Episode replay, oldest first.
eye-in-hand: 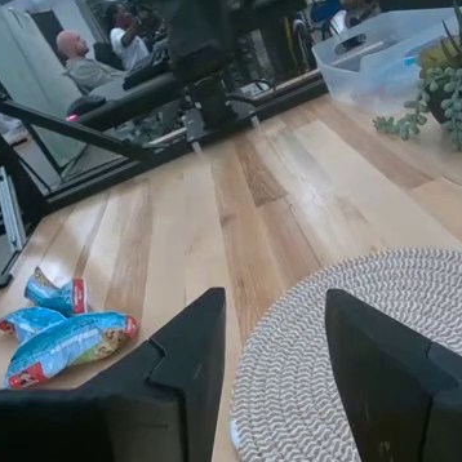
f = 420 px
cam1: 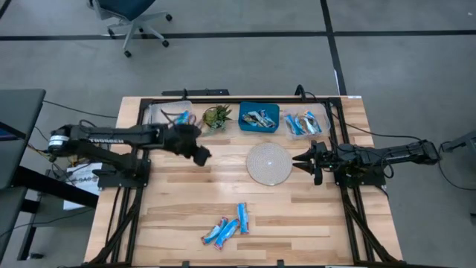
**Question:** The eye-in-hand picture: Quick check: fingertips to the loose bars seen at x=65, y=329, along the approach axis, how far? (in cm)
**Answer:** 20.2

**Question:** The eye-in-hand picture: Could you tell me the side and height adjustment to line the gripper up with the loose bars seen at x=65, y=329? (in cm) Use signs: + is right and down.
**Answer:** -15.5, +14.2

